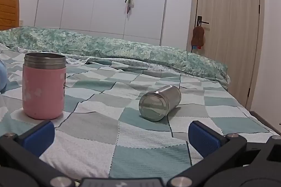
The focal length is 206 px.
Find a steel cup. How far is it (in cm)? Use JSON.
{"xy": [159, 103], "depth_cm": 41.1}
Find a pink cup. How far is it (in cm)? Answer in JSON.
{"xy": [44, 86], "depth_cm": 32.9}
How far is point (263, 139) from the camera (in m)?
0.28
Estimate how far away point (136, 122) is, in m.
0.39
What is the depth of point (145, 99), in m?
0.42
